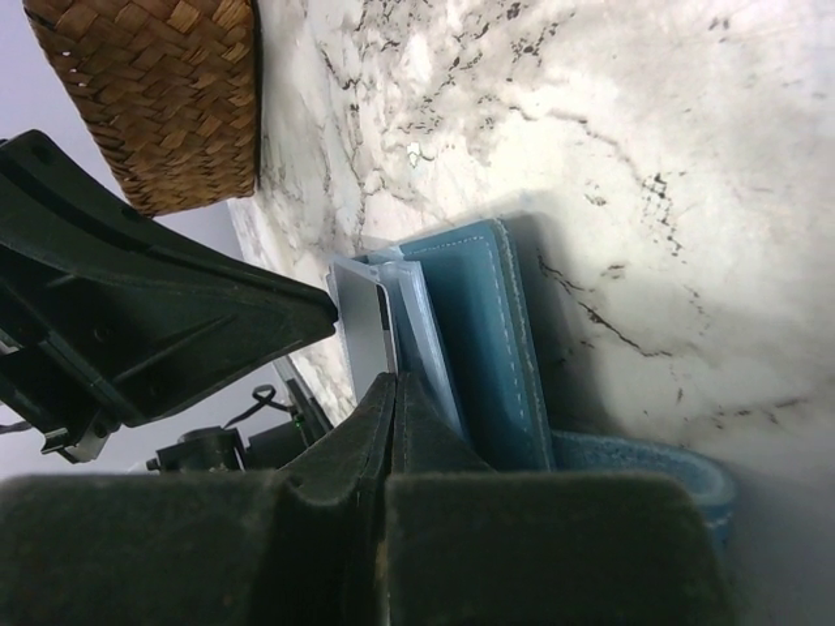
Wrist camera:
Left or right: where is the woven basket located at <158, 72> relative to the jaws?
left
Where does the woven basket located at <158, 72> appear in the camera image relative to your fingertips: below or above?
above
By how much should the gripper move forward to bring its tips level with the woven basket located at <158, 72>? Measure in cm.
14.0 centimeters
